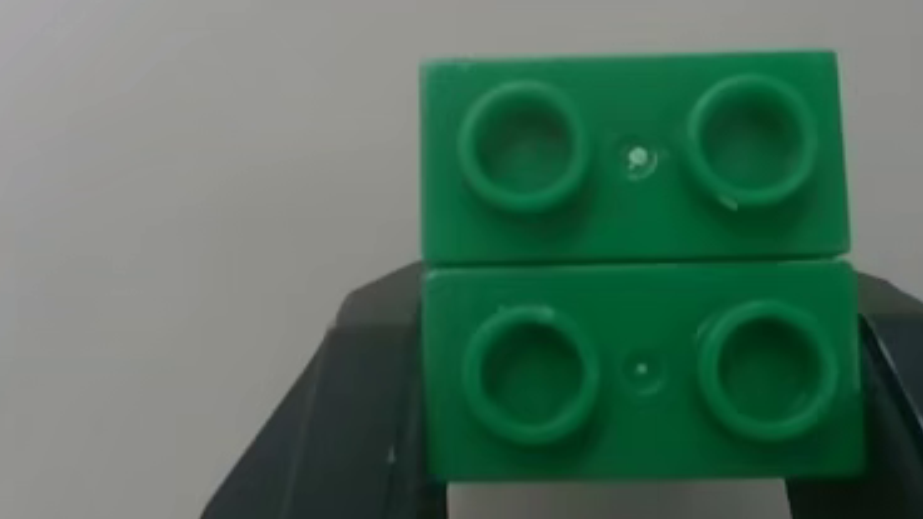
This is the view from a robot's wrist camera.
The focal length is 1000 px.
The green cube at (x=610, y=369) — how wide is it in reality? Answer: 0.6 inches
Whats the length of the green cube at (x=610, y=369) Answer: 1.3 inches
